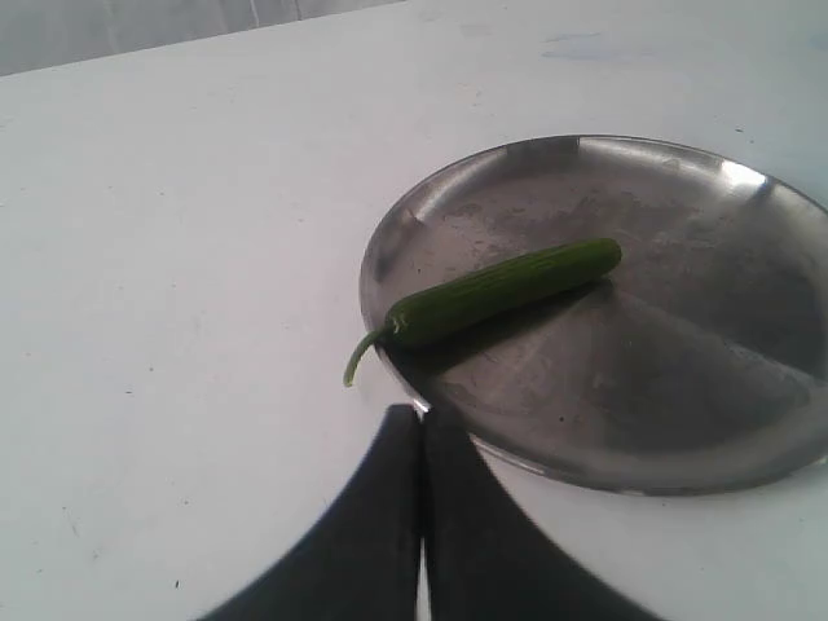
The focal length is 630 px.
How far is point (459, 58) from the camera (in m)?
0.596
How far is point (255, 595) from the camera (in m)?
0.063
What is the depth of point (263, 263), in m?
0.373
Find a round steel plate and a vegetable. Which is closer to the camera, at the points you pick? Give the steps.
Round steel plate: at (685, 388), depth: about 27.5 cm
Vegetable: at (500, 293), depth: about 30.8 cm
Comparison: 27.5 < 30.8
Closer: round steel plate
